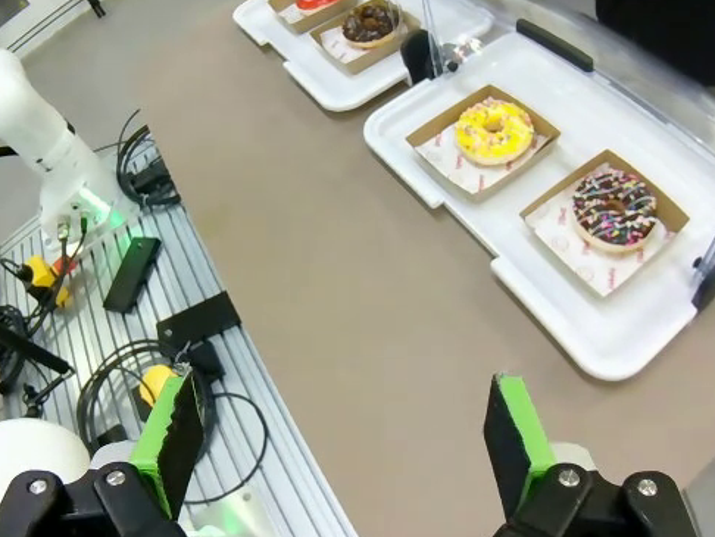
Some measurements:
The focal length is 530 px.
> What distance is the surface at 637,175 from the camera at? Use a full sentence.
From the lens, the surface at 637,175 is about 52.2 cm away.
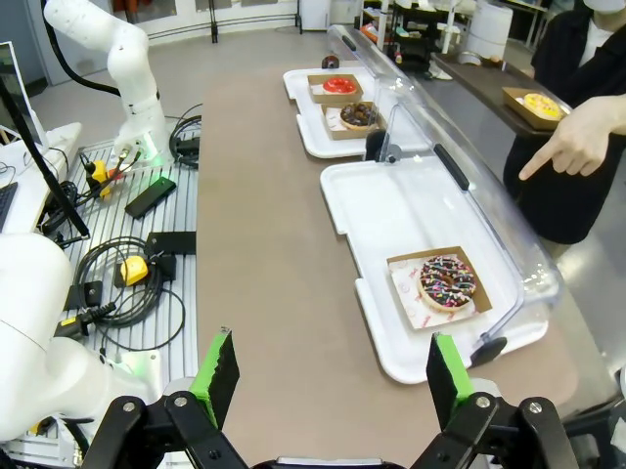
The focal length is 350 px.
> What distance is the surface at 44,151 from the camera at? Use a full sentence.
From the lens, the surface at 44,151 is about 93.4 cm away.
